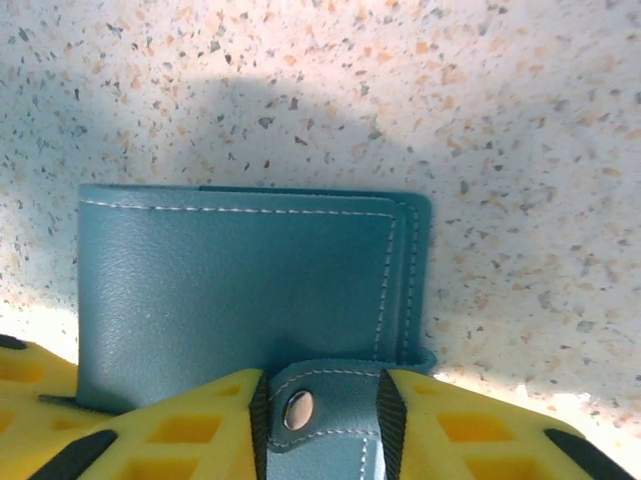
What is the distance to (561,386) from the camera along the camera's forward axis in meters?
0.099

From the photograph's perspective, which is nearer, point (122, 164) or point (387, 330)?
point (387, 330)

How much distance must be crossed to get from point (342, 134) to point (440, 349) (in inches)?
2.53

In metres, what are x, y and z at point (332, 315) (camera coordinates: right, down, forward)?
(0.002, 0.017, 0.094)

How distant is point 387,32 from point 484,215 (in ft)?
0.169

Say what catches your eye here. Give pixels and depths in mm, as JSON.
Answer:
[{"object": "beige table", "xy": [421, 90], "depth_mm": 96}]

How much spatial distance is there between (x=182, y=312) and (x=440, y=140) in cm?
7.5

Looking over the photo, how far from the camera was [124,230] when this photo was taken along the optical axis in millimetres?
90

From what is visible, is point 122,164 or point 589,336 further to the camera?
point 122,164

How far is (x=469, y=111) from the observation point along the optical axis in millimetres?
94

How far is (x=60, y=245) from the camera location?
148 mm

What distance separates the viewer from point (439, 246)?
10.2cm

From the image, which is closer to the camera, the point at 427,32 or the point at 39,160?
the point at 427,32

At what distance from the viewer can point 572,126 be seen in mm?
88

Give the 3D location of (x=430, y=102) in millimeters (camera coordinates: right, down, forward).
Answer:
(27, -35, 96)

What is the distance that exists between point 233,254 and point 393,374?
0.144ft

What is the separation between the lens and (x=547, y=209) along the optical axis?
9.2 cm

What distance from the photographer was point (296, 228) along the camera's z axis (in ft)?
0.293
